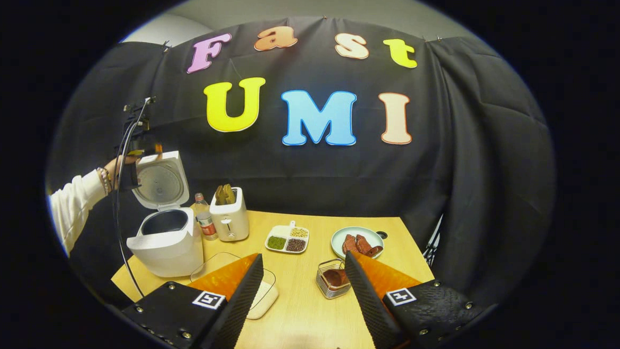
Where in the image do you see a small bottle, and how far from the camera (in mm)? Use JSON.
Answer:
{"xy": [204, 222], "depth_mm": 536}

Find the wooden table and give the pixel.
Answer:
(300, 314)

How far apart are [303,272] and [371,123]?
75.6cm

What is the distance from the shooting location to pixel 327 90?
2.322 ft

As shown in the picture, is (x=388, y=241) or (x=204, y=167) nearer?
(x=388, y=241)

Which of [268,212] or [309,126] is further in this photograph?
[268,212]

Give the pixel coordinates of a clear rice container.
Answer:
[265, 295]

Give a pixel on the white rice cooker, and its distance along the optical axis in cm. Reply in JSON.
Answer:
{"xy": [165, 248], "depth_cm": 27.7}

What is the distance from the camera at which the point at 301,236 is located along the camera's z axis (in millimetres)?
619

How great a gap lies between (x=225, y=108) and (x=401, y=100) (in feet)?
2.90

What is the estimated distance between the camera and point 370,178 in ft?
2.69

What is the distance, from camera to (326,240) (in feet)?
2.02

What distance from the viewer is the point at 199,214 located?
52.7 cm

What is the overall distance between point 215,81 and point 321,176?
80.7 centimetres

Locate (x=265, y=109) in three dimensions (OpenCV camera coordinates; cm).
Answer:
(-20.3, -35.0, 73.6)

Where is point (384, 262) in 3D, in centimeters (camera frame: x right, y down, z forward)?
(26.4, 34.0, 47.6)

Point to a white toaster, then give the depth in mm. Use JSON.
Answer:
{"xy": [230, 219], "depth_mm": 545}

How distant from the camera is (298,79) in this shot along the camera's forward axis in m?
0.69

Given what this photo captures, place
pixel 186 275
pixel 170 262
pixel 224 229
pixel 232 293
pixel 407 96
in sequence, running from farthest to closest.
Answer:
1. pixel 407 96
2. pixel 224 229
3. pixel 186 275
4. pixel 170 262
5. pixel 232 293

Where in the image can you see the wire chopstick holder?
(327, 285)

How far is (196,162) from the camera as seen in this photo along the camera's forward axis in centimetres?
80.8

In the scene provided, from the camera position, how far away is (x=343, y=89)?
2.313 ft

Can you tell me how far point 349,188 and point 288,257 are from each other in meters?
0.48
